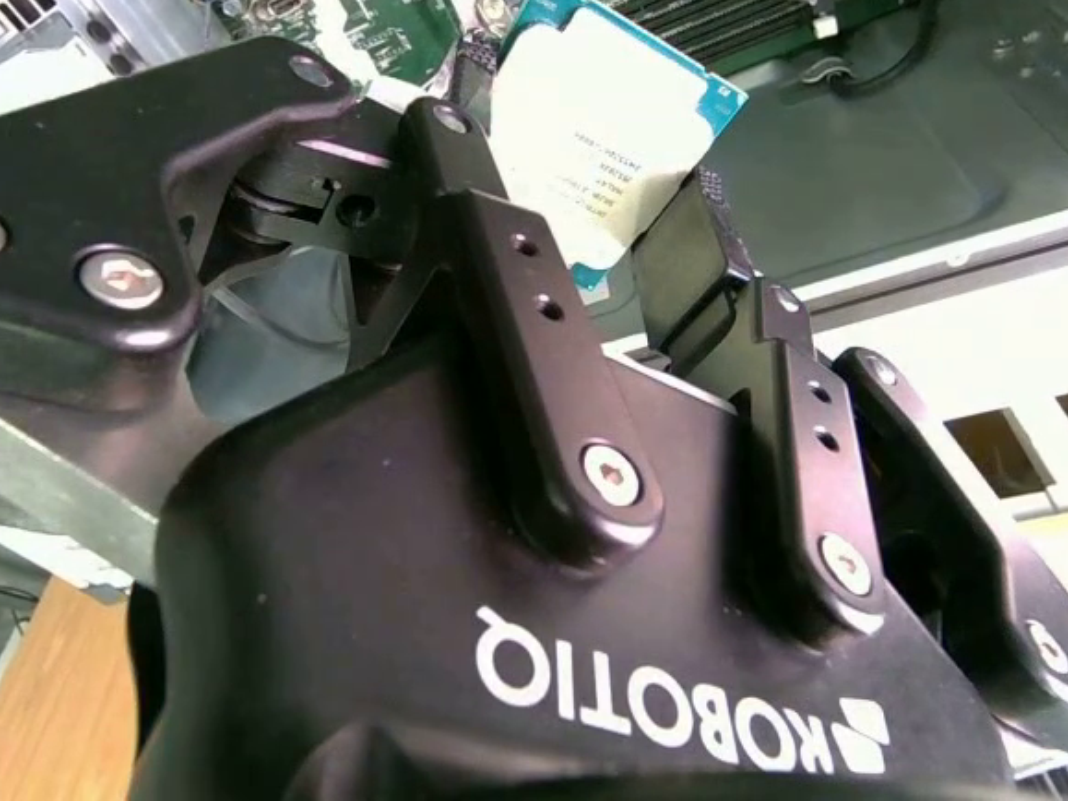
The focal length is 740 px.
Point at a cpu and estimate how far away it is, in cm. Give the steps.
Pixel: (620, 91)
Edges: (492, 86), (669, 196)
Size in the image = √((669 − 492)² + (196 − 86)²) = 208 px
True size ≈ 3.9 cm
Depth = focal length × true size ÷ size in the image = 740 × 3.9 ÷ 208 = 13.9 cm
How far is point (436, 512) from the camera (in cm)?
6.1
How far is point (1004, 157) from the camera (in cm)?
22.5
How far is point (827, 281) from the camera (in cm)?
20.6
